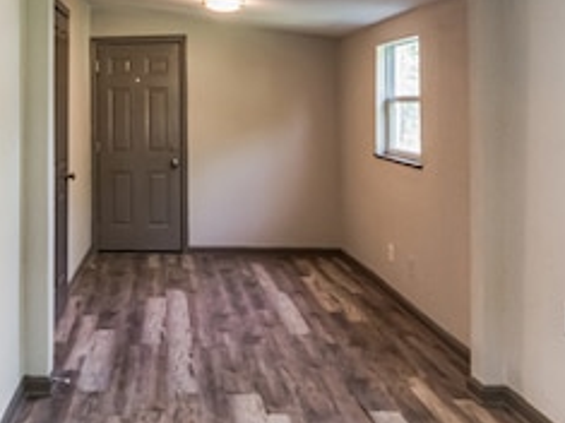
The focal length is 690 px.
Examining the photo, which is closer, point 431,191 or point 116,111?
point 431,191

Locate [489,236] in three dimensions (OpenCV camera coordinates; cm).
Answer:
(93, 9, 359)

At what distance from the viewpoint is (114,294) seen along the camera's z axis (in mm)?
5133

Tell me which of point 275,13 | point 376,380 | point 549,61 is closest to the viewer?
point 549,61

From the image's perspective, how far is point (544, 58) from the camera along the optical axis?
3194 mm

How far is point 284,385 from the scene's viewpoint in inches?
144

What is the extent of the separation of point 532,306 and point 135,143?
13.0 feet

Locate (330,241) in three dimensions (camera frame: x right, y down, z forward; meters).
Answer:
(0.39, 0.25, 6.81)

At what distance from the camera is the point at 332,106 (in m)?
6.69

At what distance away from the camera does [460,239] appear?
13.8 feet

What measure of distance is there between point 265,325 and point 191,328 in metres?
0.48

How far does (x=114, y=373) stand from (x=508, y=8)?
2.64 meters

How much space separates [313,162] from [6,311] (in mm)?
4193

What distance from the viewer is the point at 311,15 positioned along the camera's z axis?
5.35 metres

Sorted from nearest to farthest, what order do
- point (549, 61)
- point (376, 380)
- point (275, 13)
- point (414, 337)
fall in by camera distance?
point (549, 61), point (376, 380), point (414, 337), point (275, 13)

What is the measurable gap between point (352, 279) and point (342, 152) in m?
1.29

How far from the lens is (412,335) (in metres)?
4.59

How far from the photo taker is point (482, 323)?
365 cm

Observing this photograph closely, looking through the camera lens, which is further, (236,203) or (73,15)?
(236,203)

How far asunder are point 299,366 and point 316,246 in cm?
292

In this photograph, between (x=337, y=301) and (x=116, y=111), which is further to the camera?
(x=116, y=111)

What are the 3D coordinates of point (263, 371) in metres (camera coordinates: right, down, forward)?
(-0.13, 0.82, 3.82)

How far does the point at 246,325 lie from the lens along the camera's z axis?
459 cm
